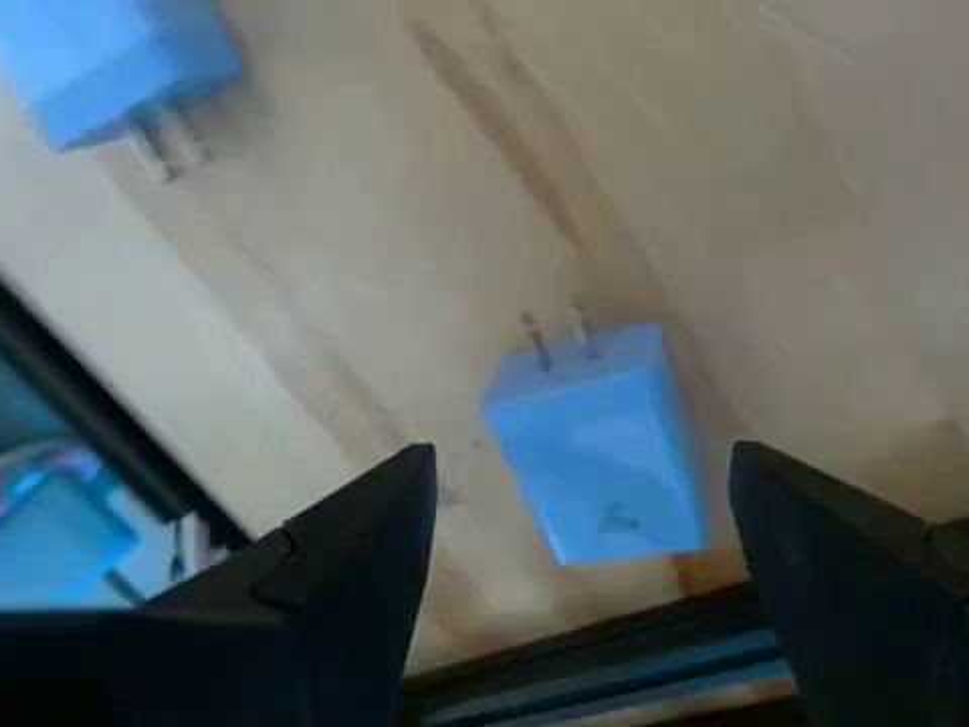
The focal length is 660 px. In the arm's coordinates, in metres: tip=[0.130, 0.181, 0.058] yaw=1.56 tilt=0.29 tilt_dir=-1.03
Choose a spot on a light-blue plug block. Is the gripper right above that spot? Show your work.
Light-blue plug block: pixel (584, 417)
Going straight down, the gripper lands at: (640, 301)
Offset right in the picture: about -0.008 m
Offset up in the picture: about -0.018 m
Picture right, in the arm's axes = (cos(yaw), sin(yaw)) = (cos(1.56), sin(1.56)) = (0.011, 1.000)
Picture up, in the arm's axes = (-sin(yaw), cos(yaw)) = (-1.000, 0.011)
Move = offset right * picture right + offset up * picture up = -0.008 * (0.011, 1.000) + (-0.018) * (-1.000, 0.011) = (0.018, -0.008) m
Goal = tip + move = (0.130, 0.181) + (0.018, -0.008) = (0.148, 0.173) m
Length of the move = sqrt(0.018^2 + (-0.008)^2) = 0.01970 m
Lined up (within 0.02 m)? 0.01970 < 0.02, so yes
